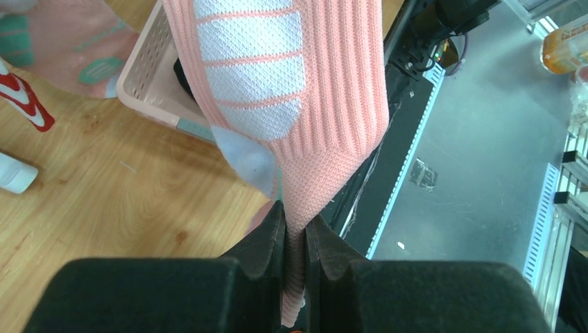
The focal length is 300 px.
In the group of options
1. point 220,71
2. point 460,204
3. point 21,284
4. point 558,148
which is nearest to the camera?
point 220,71

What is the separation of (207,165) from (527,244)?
642 millimetres

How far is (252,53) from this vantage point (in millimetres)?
102

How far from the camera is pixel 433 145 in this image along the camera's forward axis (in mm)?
540

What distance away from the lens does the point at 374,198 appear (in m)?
0.476

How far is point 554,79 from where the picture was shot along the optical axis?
0.719 m

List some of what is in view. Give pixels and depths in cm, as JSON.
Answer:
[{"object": "clipped pink sock", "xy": [326, 89], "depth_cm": 10.5}]

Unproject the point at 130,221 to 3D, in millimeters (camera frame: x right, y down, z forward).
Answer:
(-198, 61, 347)

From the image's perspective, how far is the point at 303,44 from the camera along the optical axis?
102mm

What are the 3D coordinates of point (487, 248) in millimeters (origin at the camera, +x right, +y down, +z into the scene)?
(356, 149, 559)

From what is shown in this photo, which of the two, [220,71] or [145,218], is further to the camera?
[145,218]

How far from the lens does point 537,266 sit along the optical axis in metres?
0.606

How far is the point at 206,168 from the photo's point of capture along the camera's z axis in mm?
387

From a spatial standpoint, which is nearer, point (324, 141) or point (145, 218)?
point (324, 141)

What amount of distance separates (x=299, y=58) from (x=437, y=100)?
534 millimetres

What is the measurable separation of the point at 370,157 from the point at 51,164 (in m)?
0.420

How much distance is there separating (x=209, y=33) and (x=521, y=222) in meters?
0.718

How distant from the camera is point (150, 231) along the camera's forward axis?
0.354 metres
